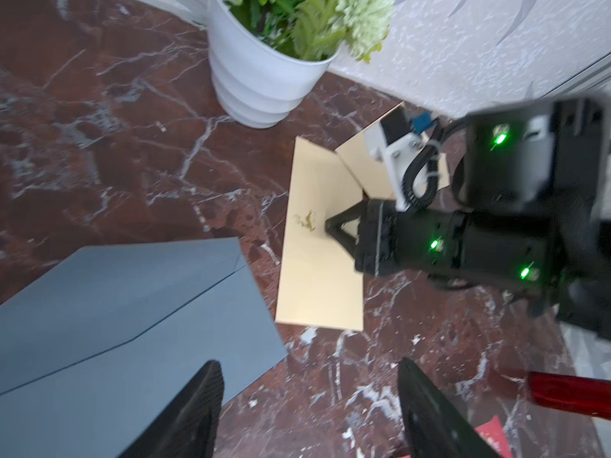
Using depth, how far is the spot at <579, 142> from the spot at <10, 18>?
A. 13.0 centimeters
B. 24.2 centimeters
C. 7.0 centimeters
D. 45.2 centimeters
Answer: D
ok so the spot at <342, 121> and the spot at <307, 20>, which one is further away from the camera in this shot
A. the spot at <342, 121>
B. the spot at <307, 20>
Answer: A
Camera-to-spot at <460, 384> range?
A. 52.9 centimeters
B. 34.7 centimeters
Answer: B
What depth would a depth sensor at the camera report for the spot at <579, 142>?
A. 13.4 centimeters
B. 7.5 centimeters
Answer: A
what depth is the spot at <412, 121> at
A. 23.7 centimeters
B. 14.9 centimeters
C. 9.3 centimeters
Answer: A
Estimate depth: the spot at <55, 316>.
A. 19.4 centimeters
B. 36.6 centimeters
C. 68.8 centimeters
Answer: A
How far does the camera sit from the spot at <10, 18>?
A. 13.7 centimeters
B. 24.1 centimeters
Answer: B
